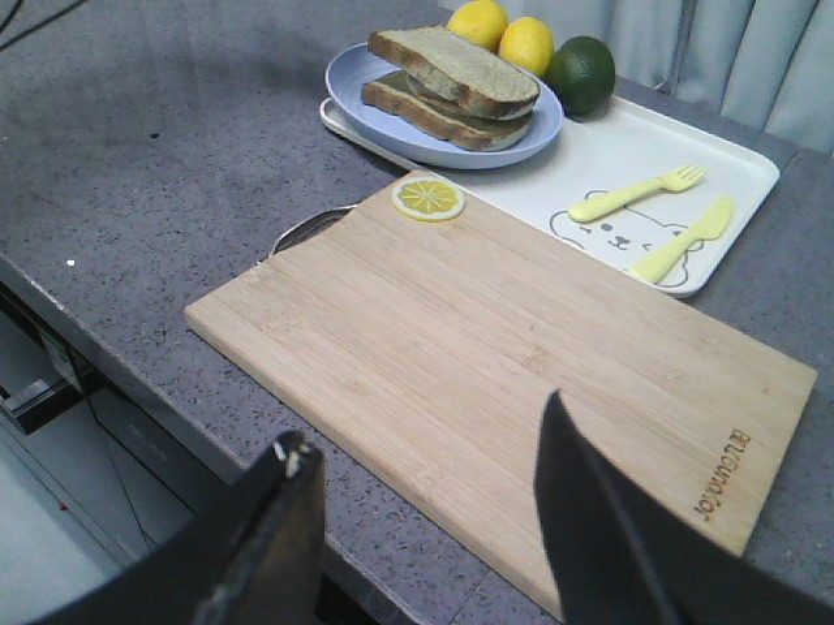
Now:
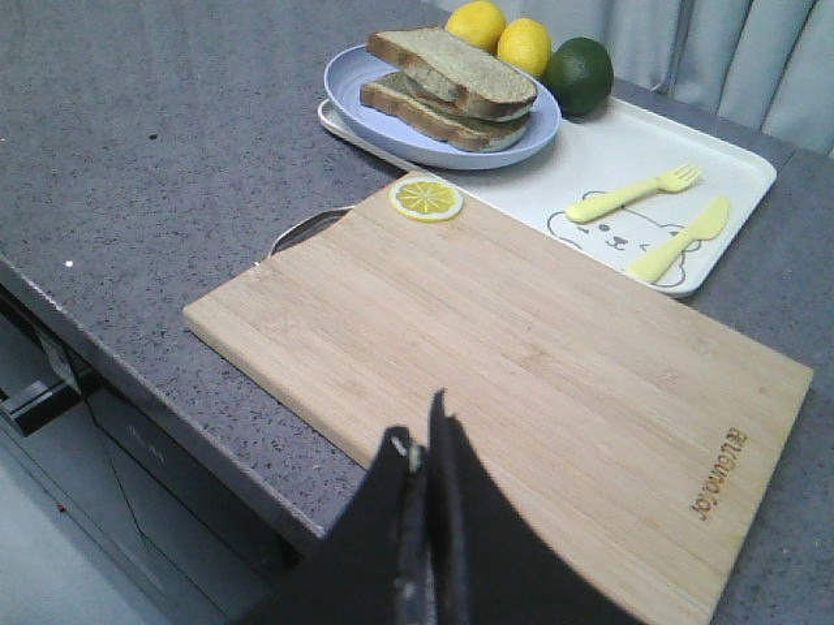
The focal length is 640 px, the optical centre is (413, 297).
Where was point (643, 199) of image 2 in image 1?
[645, 199]
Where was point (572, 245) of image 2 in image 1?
[575, 245]
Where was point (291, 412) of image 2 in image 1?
[293, 411]
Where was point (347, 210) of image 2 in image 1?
[349, 209]
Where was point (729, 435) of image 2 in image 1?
[732, 436]
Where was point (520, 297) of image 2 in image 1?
[522, 297]
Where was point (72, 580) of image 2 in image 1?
[73, 578]
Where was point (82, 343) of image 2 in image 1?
[84, 342]
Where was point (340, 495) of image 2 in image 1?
[342, 495]
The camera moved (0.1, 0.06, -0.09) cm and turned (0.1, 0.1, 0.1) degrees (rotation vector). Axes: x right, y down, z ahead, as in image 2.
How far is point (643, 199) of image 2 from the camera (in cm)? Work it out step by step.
Same point in image 1: (645, 199)
Lens distortion: small
Without the rotation = (645, 199) rotated by (-0.1, -0.1, -0.1) degrees = (644, 200)
Shift in x = 644 - 643 = 1 px, too small to triangulate
Estimated depth: about 56.8 cm
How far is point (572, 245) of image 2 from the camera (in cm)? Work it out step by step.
Same point in image 1: (575, 245)
Lens distortion: small
Without the rotation = (575, 245) rotated by (-0.1, -0.1, -0.1) degrees = (574, 246)
Shift in x = 574 - 572 = 2 px, too small to triangulate
Estimated depth: about 50.7 cm
